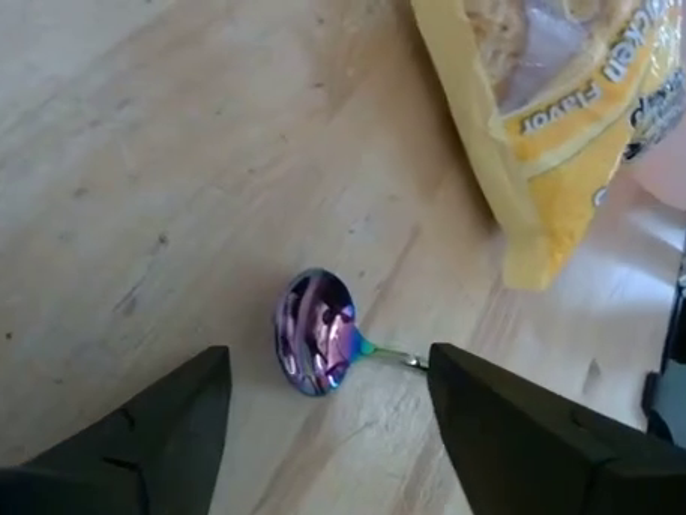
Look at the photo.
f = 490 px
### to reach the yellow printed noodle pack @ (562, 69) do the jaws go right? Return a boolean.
true

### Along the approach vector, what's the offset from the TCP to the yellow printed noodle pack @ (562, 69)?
5.8cm

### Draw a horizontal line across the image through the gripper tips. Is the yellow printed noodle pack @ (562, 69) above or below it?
above

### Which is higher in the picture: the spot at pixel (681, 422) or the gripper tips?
the gripper tips

